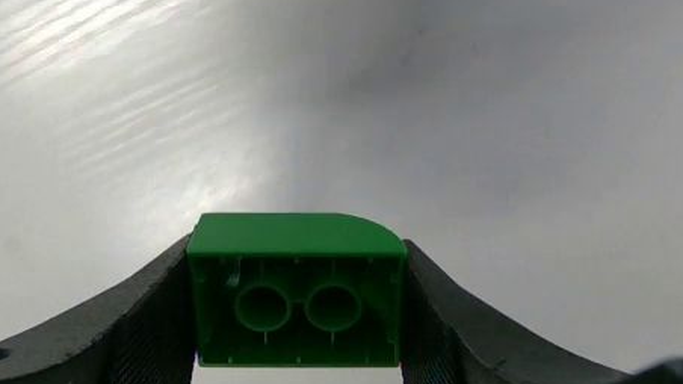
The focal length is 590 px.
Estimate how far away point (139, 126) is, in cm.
20.3
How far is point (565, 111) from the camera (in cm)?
20.3
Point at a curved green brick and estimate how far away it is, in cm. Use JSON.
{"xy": [296, 289], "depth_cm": 12.7}
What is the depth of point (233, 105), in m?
0.201
